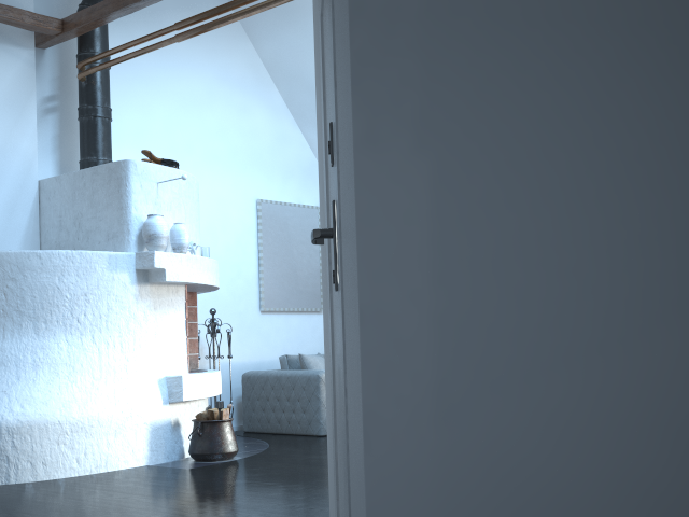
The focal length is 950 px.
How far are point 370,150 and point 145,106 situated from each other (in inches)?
312

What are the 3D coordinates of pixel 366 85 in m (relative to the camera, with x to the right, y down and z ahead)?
(0.04, -0.28, 1.59)

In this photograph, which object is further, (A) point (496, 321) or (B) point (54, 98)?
(B) point (54, 98)

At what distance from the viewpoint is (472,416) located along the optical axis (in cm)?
143

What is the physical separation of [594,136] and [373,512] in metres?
0.69

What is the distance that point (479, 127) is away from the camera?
1443 millimetres

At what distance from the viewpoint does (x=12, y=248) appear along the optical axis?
777 centimetres

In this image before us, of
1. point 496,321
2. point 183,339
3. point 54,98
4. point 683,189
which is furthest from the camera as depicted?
point 54,98

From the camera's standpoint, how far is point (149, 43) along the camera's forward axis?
9272mm

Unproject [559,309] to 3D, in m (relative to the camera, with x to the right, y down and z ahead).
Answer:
(0.30, 0.07, 1.34)

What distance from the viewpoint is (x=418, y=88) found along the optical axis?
4.99ft

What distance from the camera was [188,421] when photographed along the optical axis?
297 inches

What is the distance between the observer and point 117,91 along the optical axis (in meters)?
8.94

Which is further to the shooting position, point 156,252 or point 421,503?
point 156,252

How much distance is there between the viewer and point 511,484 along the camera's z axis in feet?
4.52

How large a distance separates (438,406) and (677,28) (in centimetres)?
63

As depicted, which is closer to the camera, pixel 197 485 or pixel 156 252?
pixel 197 485

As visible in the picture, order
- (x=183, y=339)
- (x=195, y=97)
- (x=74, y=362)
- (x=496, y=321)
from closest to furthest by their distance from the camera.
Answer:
(x=496, y=321) → (x=74, y=362) → (x=183, y=339) → (x=195, y=97)

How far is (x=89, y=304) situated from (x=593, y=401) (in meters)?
6.03

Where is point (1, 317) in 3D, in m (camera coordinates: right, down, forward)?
(-2.42, 0.41, 6.68)

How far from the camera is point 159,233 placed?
717cm

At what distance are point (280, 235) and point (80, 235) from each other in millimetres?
3099

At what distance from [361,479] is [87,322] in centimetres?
556
